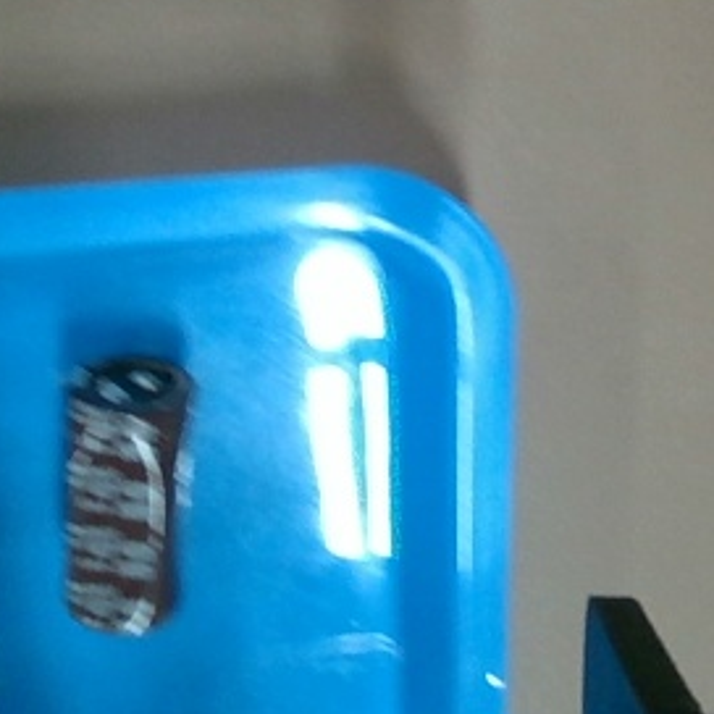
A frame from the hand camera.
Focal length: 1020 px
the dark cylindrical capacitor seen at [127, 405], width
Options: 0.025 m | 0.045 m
0.025 m
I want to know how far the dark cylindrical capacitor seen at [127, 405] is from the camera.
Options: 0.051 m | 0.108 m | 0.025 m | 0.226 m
0.226 m
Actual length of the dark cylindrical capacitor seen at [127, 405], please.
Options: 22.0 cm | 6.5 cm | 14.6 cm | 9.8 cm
6.5 cm
